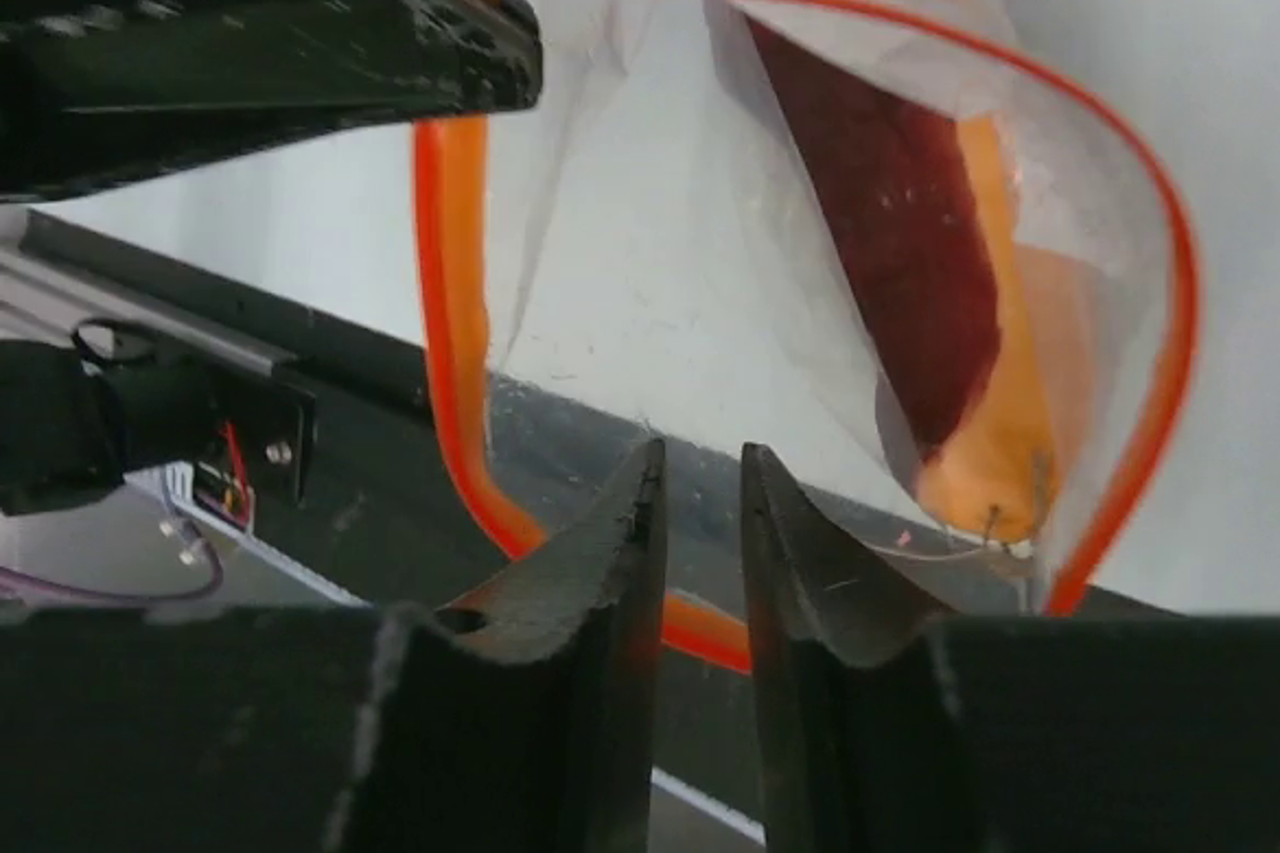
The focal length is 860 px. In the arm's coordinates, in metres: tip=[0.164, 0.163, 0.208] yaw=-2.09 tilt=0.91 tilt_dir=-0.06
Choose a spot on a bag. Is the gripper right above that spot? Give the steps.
Bag: at (795, 152)
Where the gripper would land: (960, 347)
Offset right in the image: about -0.066 m
Offset up in the image: about 0.076 m
Image right, in the arm's axes = (cos(yaw), sin(yaw)) = (cos(-2.09), sin(-2.09)) = (-0.496, -0.868)
Image up, in the arm's axes = (-sin(yaw), cos(yaw)) = (0.868, -0.496)
Move = offset right * image right + offset up * image up = -0.066 * (-0.496, -0.868) + 0.076 * (0.868, -0.496) = (0.099, 0.020) m
Goal = tip + move = (0.164, 0.163) + (0.099, 0.020) = (0.263, 0.183) m
Length of the move = sqrt(0.099^2 + 0.020^2) = 0.101 m
Lined up (within 0.02 m)? 0.101 >= 0.02, so no
